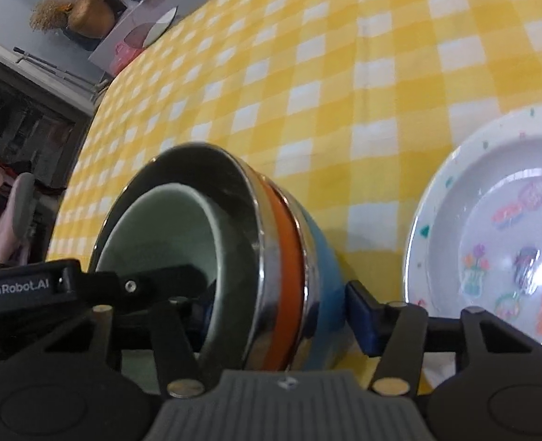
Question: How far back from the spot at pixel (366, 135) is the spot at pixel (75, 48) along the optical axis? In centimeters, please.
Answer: 193.4

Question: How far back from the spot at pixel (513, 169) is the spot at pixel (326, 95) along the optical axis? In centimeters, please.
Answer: 11.1

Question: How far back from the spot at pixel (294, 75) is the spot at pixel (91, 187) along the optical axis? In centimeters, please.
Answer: 24.8

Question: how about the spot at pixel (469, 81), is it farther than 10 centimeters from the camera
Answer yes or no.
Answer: Yes.

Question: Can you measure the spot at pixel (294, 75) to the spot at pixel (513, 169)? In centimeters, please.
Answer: 20.0

